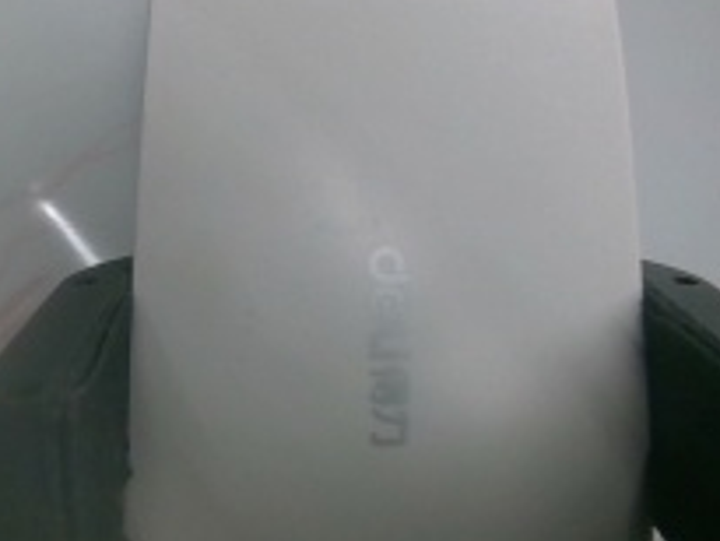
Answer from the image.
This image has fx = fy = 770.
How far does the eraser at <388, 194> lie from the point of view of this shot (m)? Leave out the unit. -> 0.089
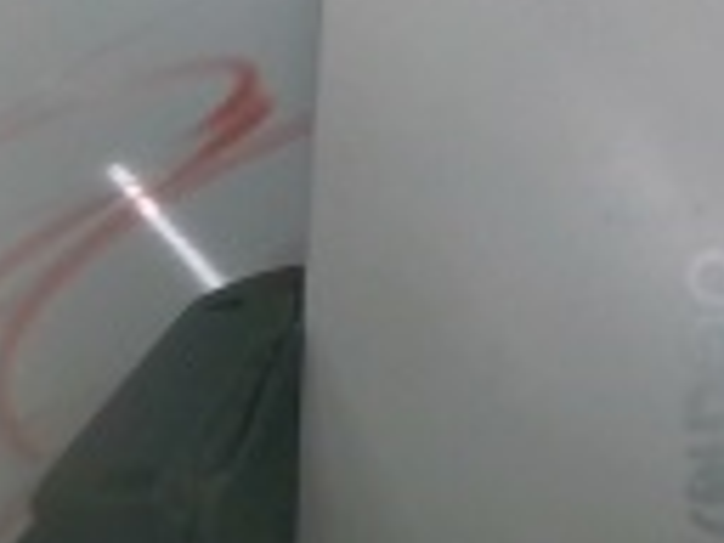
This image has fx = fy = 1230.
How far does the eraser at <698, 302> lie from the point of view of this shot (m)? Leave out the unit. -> 0.084
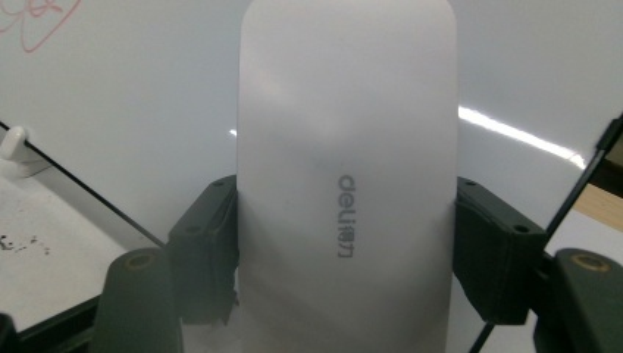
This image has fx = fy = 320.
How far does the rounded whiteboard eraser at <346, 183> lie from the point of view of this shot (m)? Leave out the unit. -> 0.084
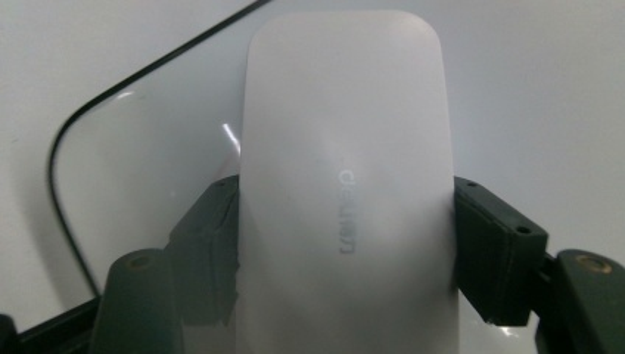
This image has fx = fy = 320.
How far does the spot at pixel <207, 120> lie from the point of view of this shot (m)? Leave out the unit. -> 0.126
